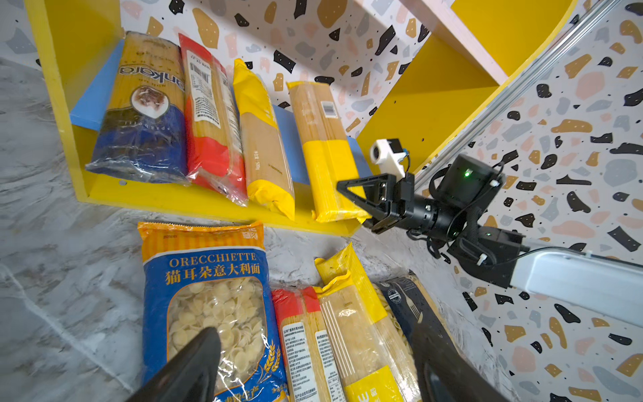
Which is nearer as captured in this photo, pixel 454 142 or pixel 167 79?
pixel 167 79

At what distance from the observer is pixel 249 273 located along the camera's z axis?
340 mm

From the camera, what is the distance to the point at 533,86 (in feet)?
2.23

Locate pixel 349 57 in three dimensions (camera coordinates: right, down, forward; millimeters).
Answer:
(77, -348, 543)

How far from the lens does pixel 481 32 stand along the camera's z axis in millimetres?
358

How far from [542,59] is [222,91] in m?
0.87

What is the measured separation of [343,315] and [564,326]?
0.60m

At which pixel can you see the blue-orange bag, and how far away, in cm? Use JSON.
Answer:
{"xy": [205, 275], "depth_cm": 30.3}

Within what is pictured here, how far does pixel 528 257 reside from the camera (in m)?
0.28

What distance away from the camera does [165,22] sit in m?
0.42

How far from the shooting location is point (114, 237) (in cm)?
32.2

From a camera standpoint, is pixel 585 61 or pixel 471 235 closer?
pixel 471 235

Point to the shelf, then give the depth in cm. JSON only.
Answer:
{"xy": [174, 202], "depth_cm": 38.6}

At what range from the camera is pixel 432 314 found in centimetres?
48.2

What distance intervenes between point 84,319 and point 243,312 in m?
0.18

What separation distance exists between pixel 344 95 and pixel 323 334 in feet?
1.78

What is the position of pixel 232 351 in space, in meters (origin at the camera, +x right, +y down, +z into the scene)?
(-0.108, 0.166, 0.287)

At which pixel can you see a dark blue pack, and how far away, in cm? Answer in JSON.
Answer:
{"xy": [139, 132], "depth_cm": 23.6}

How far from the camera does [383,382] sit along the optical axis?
0.35m

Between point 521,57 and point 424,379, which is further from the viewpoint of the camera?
point 521,57
